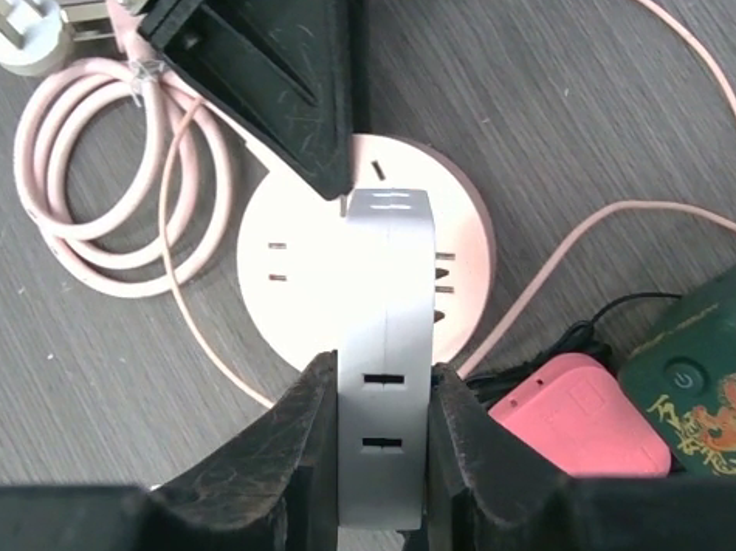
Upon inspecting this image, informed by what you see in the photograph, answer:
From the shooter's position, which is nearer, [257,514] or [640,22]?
[257,514]

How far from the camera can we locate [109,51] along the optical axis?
317 millimetres

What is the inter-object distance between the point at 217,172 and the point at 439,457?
22.5cm

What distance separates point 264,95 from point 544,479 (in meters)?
0.189

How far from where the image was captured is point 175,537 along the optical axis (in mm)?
41

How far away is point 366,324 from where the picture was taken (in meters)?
0.114

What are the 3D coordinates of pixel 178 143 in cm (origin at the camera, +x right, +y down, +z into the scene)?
(-8.2, -5.7, 29.7)

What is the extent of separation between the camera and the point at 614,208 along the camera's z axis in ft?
0.908

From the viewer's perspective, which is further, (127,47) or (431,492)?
(127,47)

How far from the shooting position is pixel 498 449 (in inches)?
3.61

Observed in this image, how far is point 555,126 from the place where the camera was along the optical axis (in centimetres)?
28.5

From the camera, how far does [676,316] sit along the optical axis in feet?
0.768

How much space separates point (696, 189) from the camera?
273mm

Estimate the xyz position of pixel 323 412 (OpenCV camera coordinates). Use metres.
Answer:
(-0.007, 0.022, 0.109)

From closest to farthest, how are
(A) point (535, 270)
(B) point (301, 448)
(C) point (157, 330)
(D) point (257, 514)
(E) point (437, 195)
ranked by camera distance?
(D) point (257, 514), (B) point (301, 448), (E) point (437, 195), (A) point (535, 270), (C) point (157, 330)

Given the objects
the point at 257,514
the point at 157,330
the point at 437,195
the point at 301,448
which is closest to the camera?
the point at 257,514

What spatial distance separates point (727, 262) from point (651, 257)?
30 millimetres

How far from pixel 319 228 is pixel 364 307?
158 millimetres

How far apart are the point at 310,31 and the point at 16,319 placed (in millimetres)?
206

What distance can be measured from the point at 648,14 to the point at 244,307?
0.708 feet

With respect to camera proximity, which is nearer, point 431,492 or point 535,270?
point 431,492

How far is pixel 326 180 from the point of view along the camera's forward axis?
248mm

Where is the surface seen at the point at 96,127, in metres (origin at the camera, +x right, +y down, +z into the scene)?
(-0.127, -0.069, 0.322)
